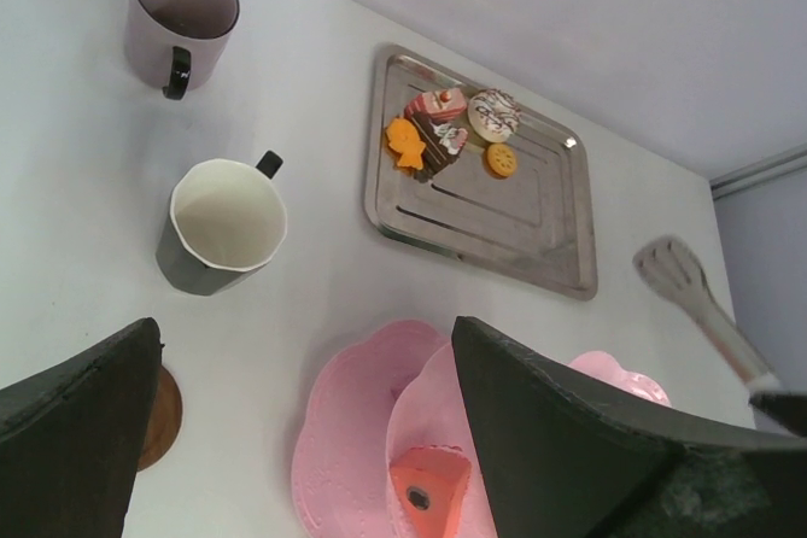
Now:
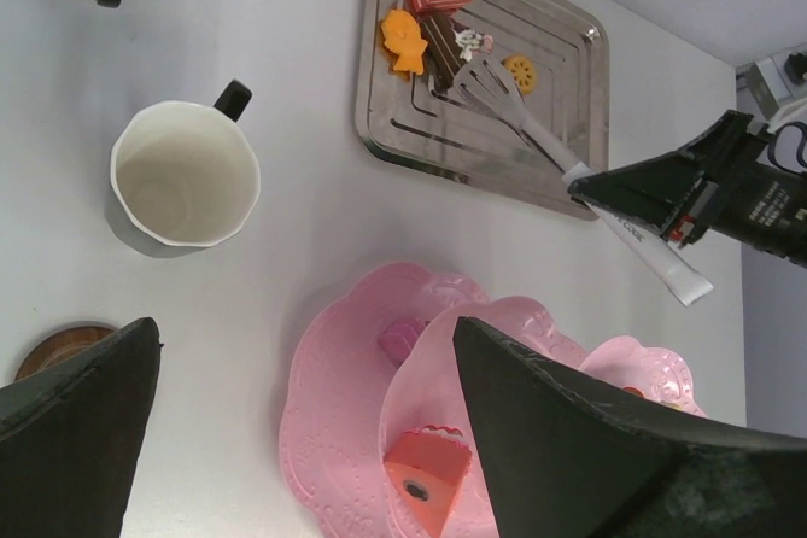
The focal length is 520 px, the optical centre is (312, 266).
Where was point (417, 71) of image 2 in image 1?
[418, 167]
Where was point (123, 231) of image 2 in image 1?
[171, 266]
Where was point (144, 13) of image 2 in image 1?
[199, 109]
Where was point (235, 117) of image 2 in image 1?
[269, 176]
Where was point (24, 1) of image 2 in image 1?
[110, 99]
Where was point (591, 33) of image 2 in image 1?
[569, 142]
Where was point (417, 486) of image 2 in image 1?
[420, 493]
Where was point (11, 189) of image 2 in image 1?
[82, 235]
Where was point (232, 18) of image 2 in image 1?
[267, 118]
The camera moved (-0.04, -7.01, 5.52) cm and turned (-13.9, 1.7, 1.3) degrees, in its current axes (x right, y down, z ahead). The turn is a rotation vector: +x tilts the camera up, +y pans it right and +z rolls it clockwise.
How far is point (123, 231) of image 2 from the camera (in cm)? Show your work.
In image 1: (171, 266)
Lens distortion: small
Without the rotation = (171, 266) rotated by (13.9, -1.7, -1.3) degrees = (148, 140)
Parallax in y = 140 − 231 = -91 px
Pixels from centre = 140 − 266 = -126 px
Depth = (focal length × move down − pixels from centre × move ahead) ÷ parallax = (520 × (-7.01) − (-126) × 5.52) ÷ (-91) = (-3645.2 − (-695.52)) ÷ (-91) = -2949.68 ÷ (-91) = 32.4 cm
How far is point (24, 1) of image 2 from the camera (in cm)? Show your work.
In image 1: (110, 99)
Lens distortion: small
Without the rotation = (110, 99) rotated by (13.9, -1.7, -1.3) degrees = (61, -53)
Parallax in y = -53 − 1 = -54 px
Pixels from centre = -53 − 266 = -319 px
Depth = (focal length × move down − pixels from centre × move ahead) ÷ parallax = (520 × (-7.01) − (-319) × 5.52) ÷ (-54) = (-3645.2 − (-1760.88)) ÷ (-54) = -1884.32 ÷ (-54) = 34.9 cm
